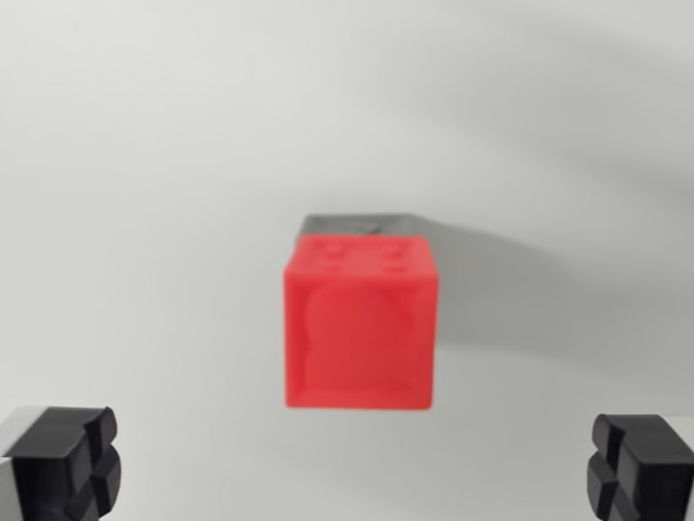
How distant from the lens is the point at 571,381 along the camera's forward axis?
328 mm

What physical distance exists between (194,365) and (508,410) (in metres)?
0.177

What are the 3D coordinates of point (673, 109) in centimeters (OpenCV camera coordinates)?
(15.8, -7.3, 28.7)

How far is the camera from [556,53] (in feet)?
0.926

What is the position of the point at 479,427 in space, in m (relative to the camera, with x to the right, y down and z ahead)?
(0.076, 0.095, 0.338)

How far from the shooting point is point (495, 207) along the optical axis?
0.303 m

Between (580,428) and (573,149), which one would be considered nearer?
(573,149)

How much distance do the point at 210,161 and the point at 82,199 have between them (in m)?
0.069

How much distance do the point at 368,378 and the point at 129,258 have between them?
0.167 meters

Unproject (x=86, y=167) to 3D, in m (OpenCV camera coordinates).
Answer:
(-0.130, -0.046, 0.306)

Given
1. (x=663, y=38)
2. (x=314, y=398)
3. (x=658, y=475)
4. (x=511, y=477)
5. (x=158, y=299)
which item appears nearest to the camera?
(x=658, y=475)

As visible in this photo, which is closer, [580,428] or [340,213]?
[340,213]

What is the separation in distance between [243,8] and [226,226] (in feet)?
0.341

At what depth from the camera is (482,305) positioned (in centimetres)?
31.8

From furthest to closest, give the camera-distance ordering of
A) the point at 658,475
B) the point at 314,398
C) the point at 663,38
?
1. the point at 663,38
2. the point at 314,398
3. the point at 658,475

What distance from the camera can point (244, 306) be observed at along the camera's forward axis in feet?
1.060

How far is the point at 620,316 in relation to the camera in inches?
12.47

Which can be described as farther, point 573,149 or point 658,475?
point 573,149

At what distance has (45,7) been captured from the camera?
0.286 m

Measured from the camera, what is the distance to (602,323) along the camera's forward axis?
318mm

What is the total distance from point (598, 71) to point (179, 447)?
0.300 metres

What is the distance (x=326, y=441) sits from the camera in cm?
34.4

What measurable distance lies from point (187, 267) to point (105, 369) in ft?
0.252
